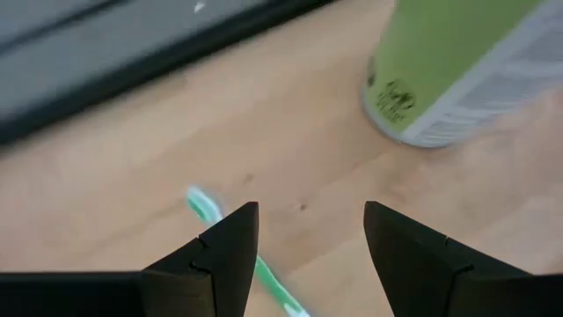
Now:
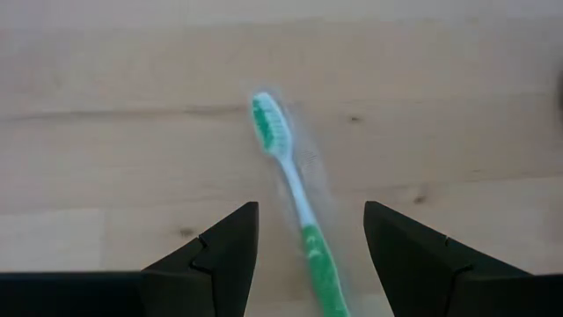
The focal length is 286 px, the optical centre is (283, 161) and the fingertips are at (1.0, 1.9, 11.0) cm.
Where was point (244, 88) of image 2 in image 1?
[180, 189]
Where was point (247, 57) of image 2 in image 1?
[174, 170]
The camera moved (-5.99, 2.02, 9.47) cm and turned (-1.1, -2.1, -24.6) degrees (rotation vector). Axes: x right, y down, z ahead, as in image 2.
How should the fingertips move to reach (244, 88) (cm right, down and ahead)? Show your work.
Match in image 1: (180, 189)
Lens distortion: small
Corrected for the turn = (180, 189) rotated by (1.1, 2.1, 24.6) degrees = (190, 141)
Disparity in x = 190 − 244 = -54 px
Pixels from centre = 190 − 283 = -93 px
Depth = (focal length × move right − pixels from centre × move ahead) ÷ disparity = (286 × (-5.99) − (-93) × 9.47) ÷ (-54) = (-1713.14 − (-880.71)) ÷ (-54) = -832.43 ÷ (-54) = 15.4 cm
Right of the camera = (x − centre x) × depth ÷ focal length = (244 − 283) × 15.4 ÷ 286 = -2.1 cm
Down from the camera = (y − centre y) × depth ÷ focal length = (88 − 161) × 15.4 ÷ 286 = -3.9 cm
Offset = (right, down, depth) − fingertips = (-2.1, -3.9, 15.4) − (1.0, 1.9, 11.0) = (-3.1, -5.8, 4.4) cm
If I closed now, would that point be between the fingertips? no
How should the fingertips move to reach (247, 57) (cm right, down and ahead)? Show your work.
Match in image 1: (174, 170)
Lens distortion: small
Corrected for the turn = (174, 170) rotated by (1.1, 2.1, 24.6) degrees = (193, 121)
Disparity in y = 121 − 57 = 64 px
Pixels from centre = 121 − 161 = -40 px
Depth = (focal length × move down − pixels from centre × move ahead) ÷ disparity = (286 × 2.02 − (-40) × 9.47) ÷ 64 = (577.72 − (-378.8)) ÷ 64 = 956.52 ÷ 64 = 14.9 cm
Right of the camera = (x − centre x) × depth ÷ focal length = (247 − 283) × 14.9 ÷ 286 = -1.9 cm
Down from the camera = (y − centre y) × depth ÷ focal length = (57 − 161) × 14.9 ÷ 286 = -5.4 cm
Offset = (right, down, depth) − fingertips = (-1.9, -5.4, 14.9) − (1.0, 1.9, 11.0) = (-2.9, -7.3, 3.9) cm
If I closed now, would that point be between the fingertips? no
